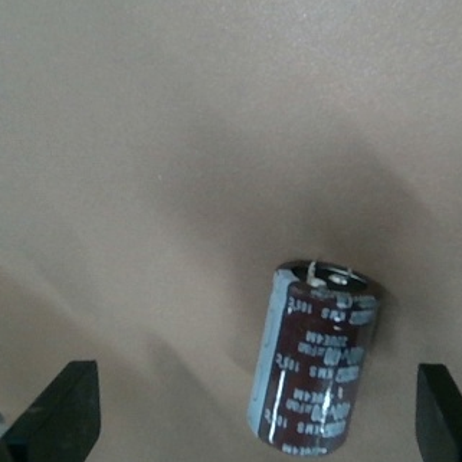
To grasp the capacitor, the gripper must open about 1 inch.
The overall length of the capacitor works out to 2 inches.
